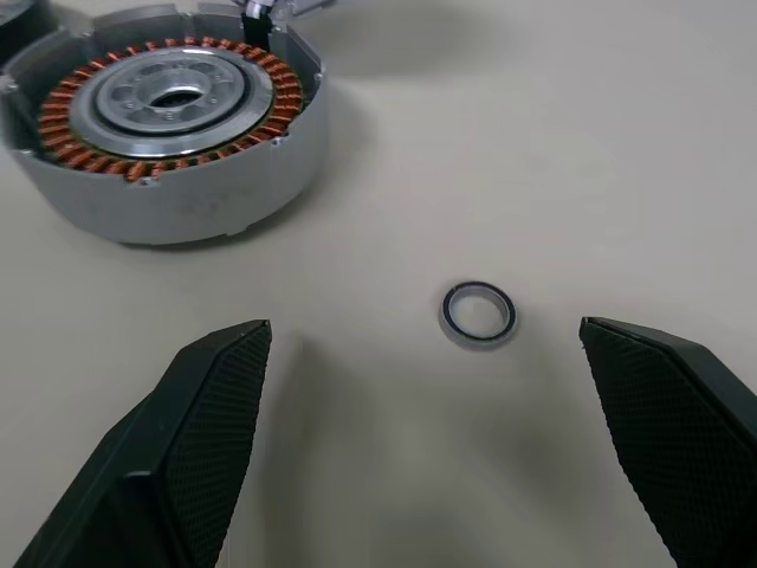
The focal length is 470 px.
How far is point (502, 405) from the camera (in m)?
0.106
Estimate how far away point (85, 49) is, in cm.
15.2
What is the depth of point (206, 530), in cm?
6.6
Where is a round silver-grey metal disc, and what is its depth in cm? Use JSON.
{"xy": [172, 101], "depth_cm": 14.6}
